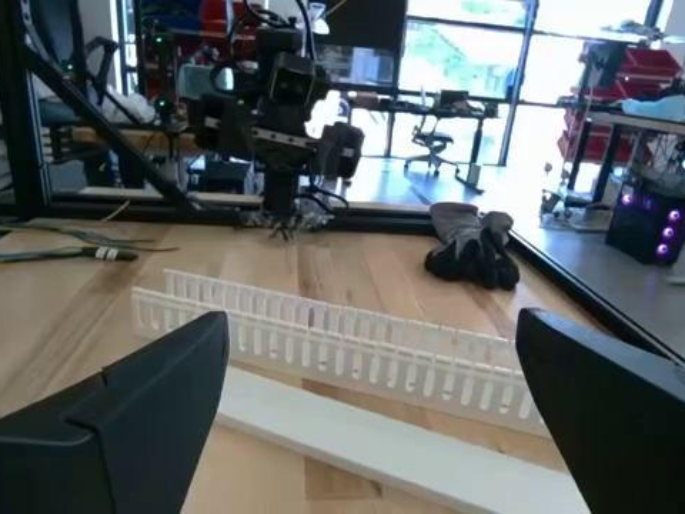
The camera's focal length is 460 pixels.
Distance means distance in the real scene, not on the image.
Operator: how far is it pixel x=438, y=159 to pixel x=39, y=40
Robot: 4192 mm.
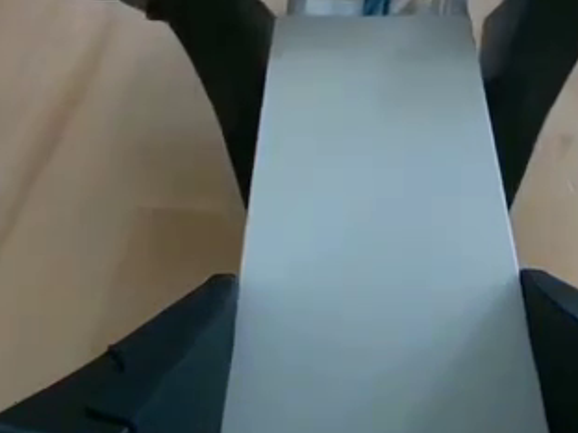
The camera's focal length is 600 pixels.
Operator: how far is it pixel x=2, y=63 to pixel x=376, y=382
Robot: 214 mm.
